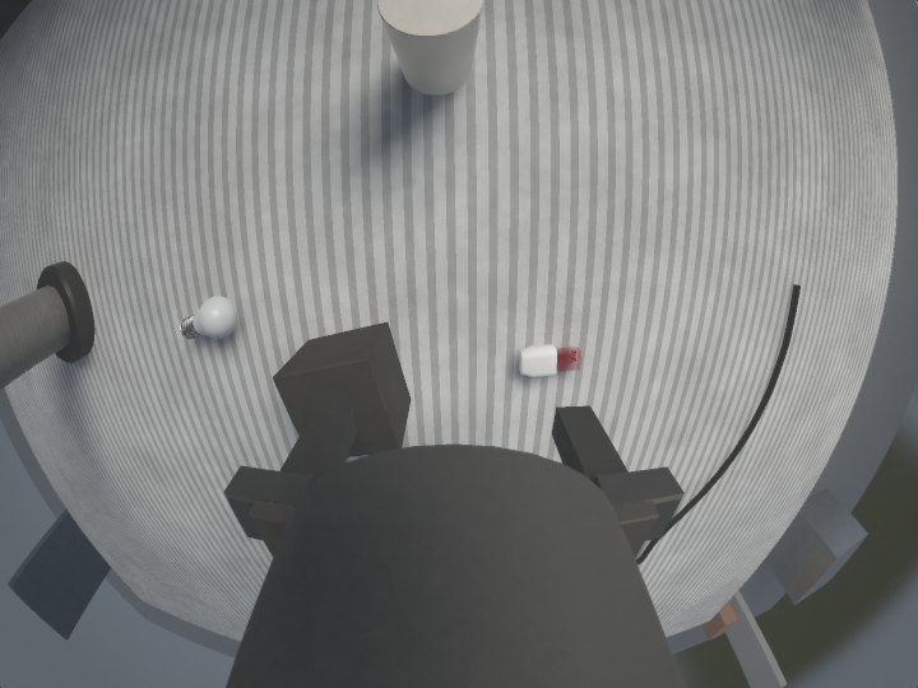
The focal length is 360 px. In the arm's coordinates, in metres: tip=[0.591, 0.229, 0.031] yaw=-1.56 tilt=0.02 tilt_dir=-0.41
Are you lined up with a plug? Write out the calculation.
Plug: pixel (548, 361)
Where the gripper would land: (453, 345)
Gap right in the image ≈ 0.053 m
Gap up in the image ≈ -0.005 m
Image right, in the arm's axes = (cos(yaw), sin(yaw)) = (cos(-1.56), sin(-1.56)) = (0.011, -1.000)
Image up, in the arm's axes = (-sin(yaw), cos(yaw)) = (1.000, 0.011)
Move = gap right * image right + gap up * image up = 0.053 * (0.011, -1.000) + (-0.005) * (1.000, 0.011) = (-0.004, -0.053) m
Goal = tip + move = (0.591, 0.229) + (-0.004, -0.053) = (0.587, 0.176) m
Length of the move = sqrt((-0.004)^2 + (-0.053)^2) = 0.053 m
Lined up (within 0.02 m)? 0.053 >= 0.02, so no
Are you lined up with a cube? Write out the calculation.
Cube: pixel (353, 381)
Where the gripper would land: (453, 345)
Gap right in the image ≈ -0.043 m
Gap up in the image ≈ 0.002 m
Image right, in the arm's axes = (cos(yaw), sin(yaw)) = (cos(-1.56), sin(-1.56)) = (0.011, -1.000)
Image up, in the arm's axes = (-sin(yaw), cos(yaw)) = (1.000, 0.011)
Move = gap right * image right + gap up * image up = -0.043 * (0.011, -1.000) + 0.002 * (1.000, 0.011) = (0.002, 0.043) m
Goal = tip + move = (0.591, 0.229) + (0.002, 0.043) = (0.593, 0.272) m
Length of the move = sqrt(0.002^2 + 0.043^2) = 0.043 m
Lined up (within 0.02 m)? 0.043 >= 0.02, so no
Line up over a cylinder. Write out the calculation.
Cylinder: pixel (434, 41)
Where the gripper would land: (453, 345)
Gap right in the image ≈ -0.008 m
Gap up in the image ≈ 0.135 m
Image right, in the arm's axes = (cos(yaw), sin(yaw)) = (cos(-1.56), sin(-1.56)) = (0.011, -1.000)
Image up, in the arm's axes = (-sin(yaw), cos(yaw)) = (1.000, 0.011)
Move = gap right * image right + gap up * image up = -0.008 * (0.011, -1.000) + 0.135 * (1.000, 0.011) = (0.135, 0.009) m
Goal = tip + move = (0.591, 0.229) + (0.135, 0.009) = (0.726, 0.238) m
Length of the move = sqrt(0.135^2 + 0.009^2) = 0.135 m
Lined up already (within 0.02 m)? 0.135 >= 0.02, so no
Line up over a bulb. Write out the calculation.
Bulb: pixel (211, 319)
Where the gripper would land: (453, 345)
Gap right in the image ≈ -0.136 m
Gap up in the image ≈ 0.024 m
Image right, in the arm's axes = (cos(yaw), sin(yaw)) = (cos(-1.56), sin(-1.56)) = (0.011, -1.000)
Image up, in the arm's axes = (-sin(yaw), cos(yaw)) = (1.000, 0.011)
Move = gap right * image right + gap up * image up = -0.136 * (0.011, -1.000) + 0.024 * (1.000, 0.011) = (0.023, 0.136) m
Goal = tip + move = (0.591, 0.229) + (0.023, 0.136) = (0.614, 0.365) m
Length of the move = sqrt(0.023^2 + 0.136^2) = 0.138 m
Lined up already (within 0.02 m)? 0.138 >= 0.02, so no
